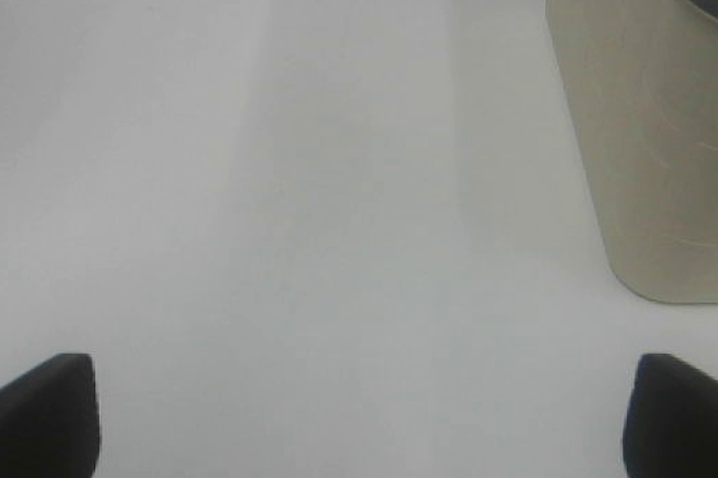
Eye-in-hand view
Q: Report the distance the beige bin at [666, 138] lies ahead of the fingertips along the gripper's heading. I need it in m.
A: 0.21m
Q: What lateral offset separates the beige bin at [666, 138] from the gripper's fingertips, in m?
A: Right: 0.14m
